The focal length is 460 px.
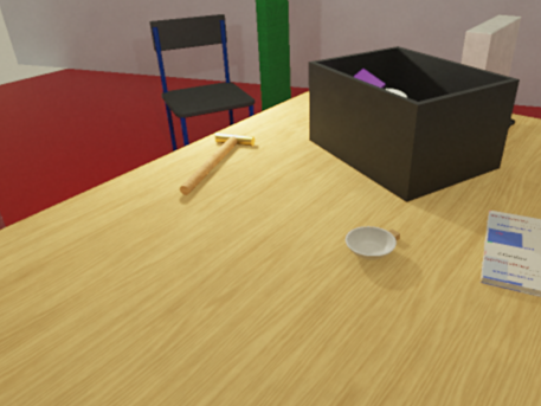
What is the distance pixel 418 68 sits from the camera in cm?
123.1

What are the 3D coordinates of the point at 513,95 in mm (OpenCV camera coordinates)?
(541, -241, 1001)

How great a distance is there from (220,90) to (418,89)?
5.339 feet

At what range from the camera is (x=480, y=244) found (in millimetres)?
850

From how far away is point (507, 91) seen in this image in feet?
3.234

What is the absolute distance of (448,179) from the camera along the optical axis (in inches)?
40.25

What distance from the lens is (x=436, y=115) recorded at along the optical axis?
0.912 meters

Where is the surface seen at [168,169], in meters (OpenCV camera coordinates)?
(-0.256, -0.084, 1.178)

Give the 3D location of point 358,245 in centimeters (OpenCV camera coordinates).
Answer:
(16.4, 7.9, 86.0)

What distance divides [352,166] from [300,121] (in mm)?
347

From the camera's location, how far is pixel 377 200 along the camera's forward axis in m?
1.002

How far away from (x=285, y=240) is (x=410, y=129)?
1.097 ft

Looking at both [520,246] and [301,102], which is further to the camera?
[301,102]

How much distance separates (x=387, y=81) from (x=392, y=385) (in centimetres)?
94.4

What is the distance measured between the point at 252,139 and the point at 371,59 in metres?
0.393

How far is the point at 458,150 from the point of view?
3.268 ft

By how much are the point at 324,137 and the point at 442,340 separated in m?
0.674

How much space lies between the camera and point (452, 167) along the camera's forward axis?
101.2cm

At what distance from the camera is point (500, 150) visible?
1.070 m
